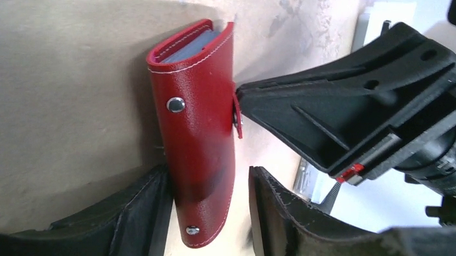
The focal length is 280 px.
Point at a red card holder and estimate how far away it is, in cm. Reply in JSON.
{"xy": [193, 85], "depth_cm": 11.3}
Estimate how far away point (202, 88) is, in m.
0.12
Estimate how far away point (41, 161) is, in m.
0.10
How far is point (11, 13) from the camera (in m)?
0.08
